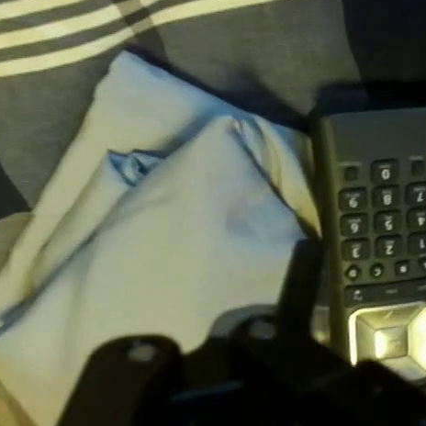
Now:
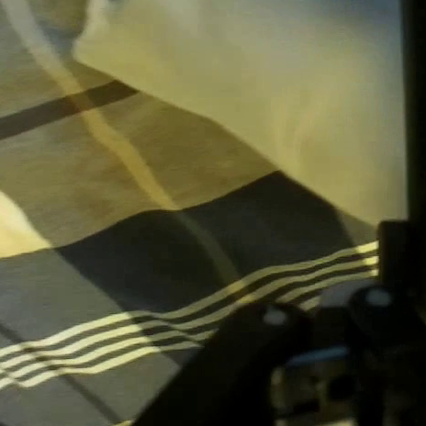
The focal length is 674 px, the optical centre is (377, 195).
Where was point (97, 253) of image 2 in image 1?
out of view
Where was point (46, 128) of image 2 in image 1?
out of view
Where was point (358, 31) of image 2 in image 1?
hidden
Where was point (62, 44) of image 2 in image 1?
out of view
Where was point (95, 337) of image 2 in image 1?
out of view
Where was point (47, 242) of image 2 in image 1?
out of view
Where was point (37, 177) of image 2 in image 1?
out of view
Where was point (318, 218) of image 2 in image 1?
out of view
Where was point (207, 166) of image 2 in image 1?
out of view
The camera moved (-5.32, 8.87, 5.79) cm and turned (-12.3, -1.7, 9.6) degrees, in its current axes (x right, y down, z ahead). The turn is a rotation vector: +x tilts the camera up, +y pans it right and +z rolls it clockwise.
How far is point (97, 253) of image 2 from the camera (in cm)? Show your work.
Match in image 1: out of view, so can't triangulate
Depth by eye ~ 37.3 cm
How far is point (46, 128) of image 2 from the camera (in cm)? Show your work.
Match in image 1: out of view, so can't triangulate
Depth by eye ~ 31.5 cm
